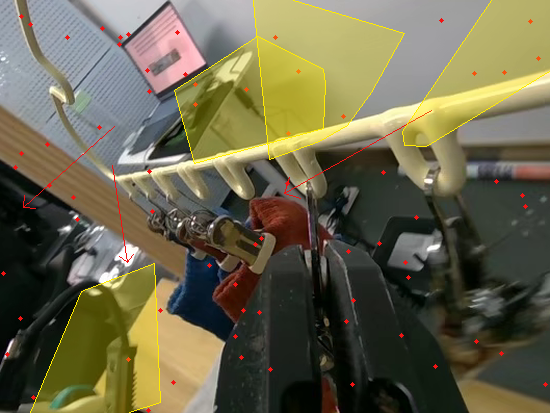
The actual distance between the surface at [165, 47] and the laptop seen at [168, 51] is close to 17mm.
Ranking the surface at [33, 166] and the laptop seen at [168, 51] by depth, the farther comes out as the laptop seen at [168, 51].
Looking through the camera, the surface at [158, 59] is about 1372mm away.
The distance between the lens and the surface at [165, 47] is 1322mm.
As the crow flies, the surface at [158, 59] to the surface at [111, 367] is 1336mm.
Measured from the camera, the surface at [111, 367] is 208mm away.
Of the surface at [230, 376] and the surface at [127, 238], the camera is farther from the surface at [127, 238].
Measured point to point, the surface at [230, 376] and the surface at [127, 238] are 506mm apart.
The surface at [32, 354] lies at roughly 186mm from the camera.
